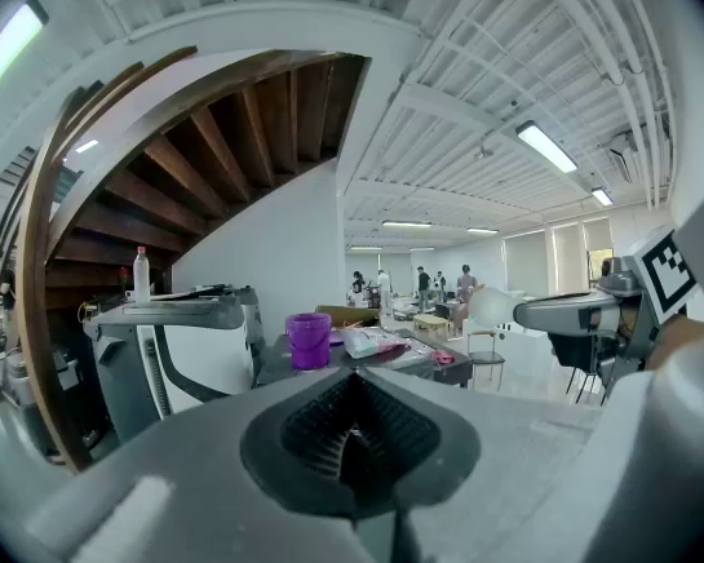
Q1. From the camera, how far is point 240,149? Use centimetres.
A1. 107.5 centimetres.

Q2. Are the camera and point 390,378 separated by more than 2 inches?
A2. Yes.

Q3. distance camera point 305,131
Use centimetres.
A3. 132.9 centimetres.

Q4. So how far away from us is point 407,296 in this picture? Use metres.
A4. 5.418 metres.

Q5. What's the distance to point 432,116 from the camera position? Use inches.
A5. 53.1 inches.

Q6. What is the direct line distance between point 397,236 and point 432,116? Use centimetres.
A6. 355.5 centimetres.

